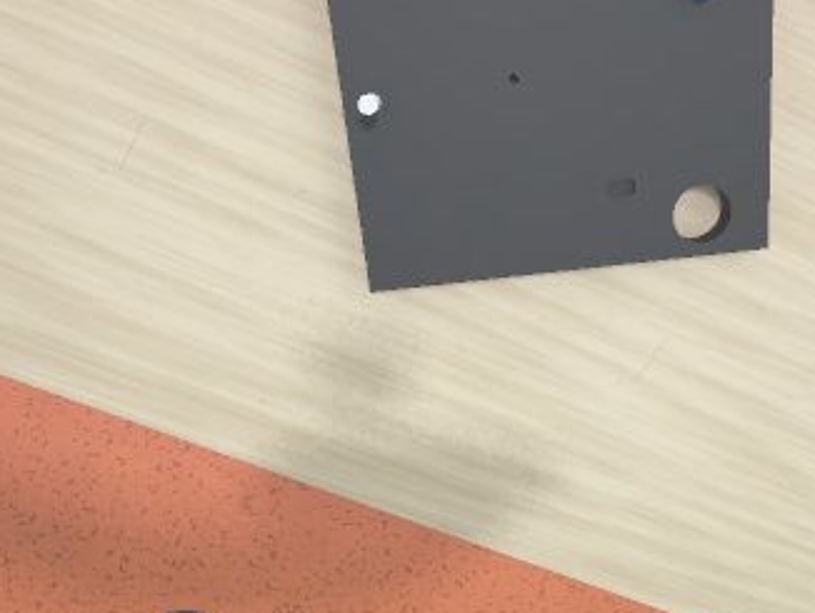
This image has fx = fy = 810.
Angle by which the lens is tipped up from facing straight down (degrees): 16
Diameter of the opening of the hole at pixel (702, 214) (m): 0.028
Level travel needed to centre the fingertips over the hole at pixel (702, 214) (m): 0.116
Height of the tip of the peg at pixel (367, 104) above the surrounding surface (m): 0.027
